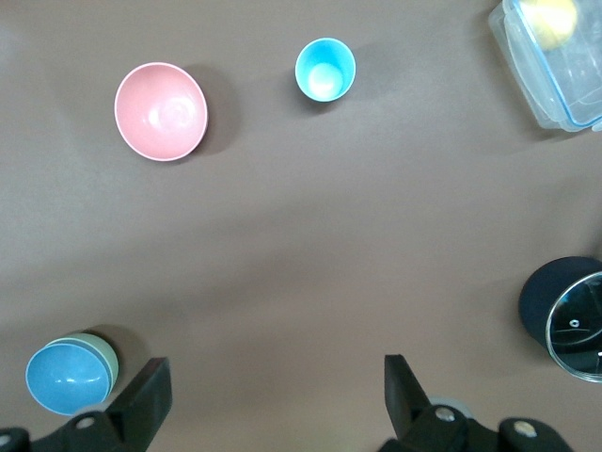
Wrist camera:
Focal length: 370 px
Under 30 cm from the camera, the blue bowl located at (64,379)? Reply YES or NO. NO
Under 30 cm from the camera, pixel (277,322)? Reply YES or NO. NO
Under 130 cm from the camera, the green bowl located at (106,350)? Reply YES or NO. YES
Under 100 cm from the camera, pixel (498,72)? Reply YES or NO. YES
Under 120 cm from the camera, pixel (519,298)? Reply YES or NO. YES
Under 100 cm from the camera, pixel (260,316)? Reply YES or NO. YES
So how far away from us is pixel (55,125) in this picture, in centimetres? 58.4 cm
Say the depth of pixel (141,178). Give it in centimetres. 59.3 cm
